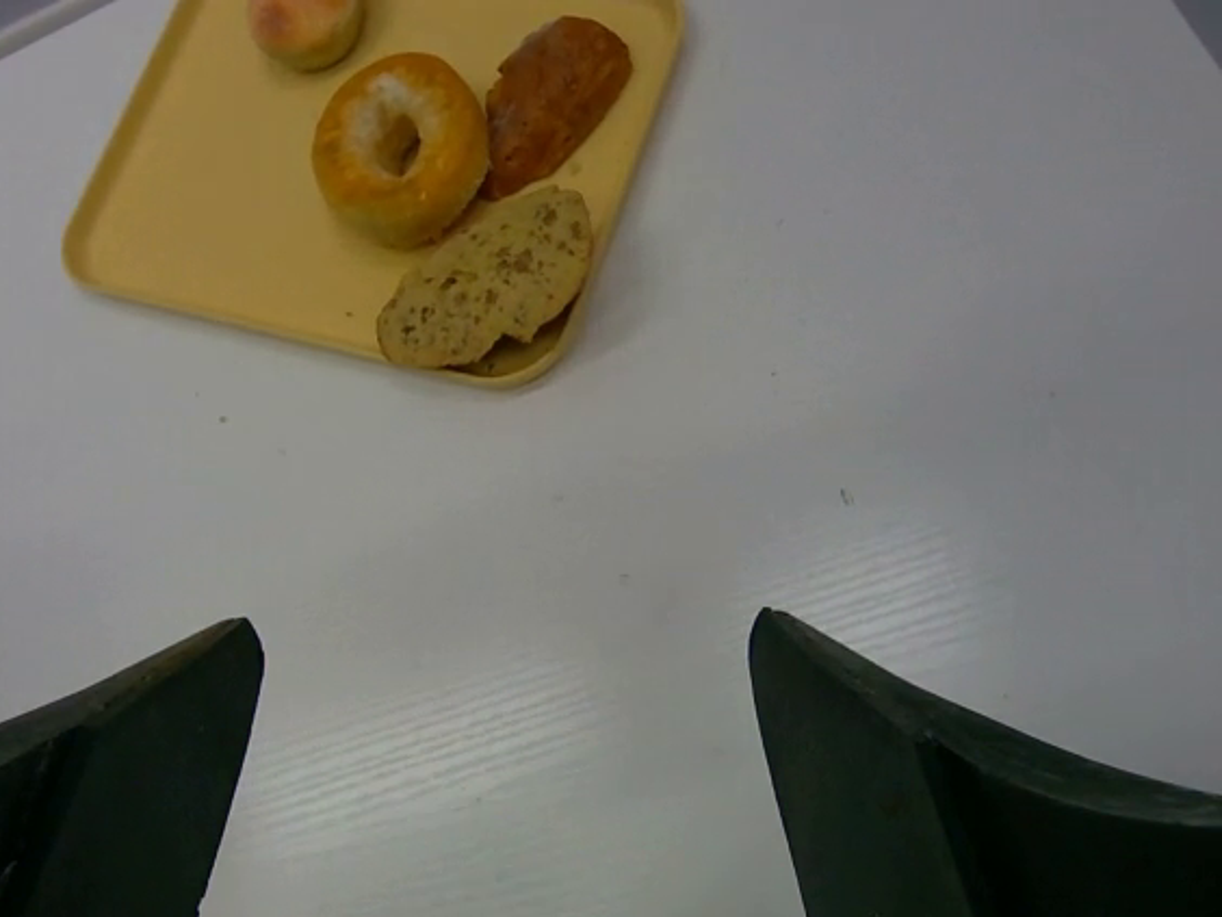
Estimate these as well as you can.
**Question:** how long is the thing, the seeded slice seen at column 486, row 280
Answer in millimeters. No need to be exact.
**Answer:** 101

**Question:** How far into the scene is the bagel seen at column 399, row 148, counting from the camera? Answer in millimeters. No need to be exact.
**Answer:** 398

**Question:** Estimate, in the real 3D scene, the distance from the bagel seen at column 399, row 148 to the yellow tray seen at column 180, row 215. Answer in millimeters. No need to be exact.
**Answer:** 143

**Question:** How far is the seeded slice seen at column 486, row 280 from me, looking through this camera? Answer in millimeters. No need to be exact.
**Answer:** 357

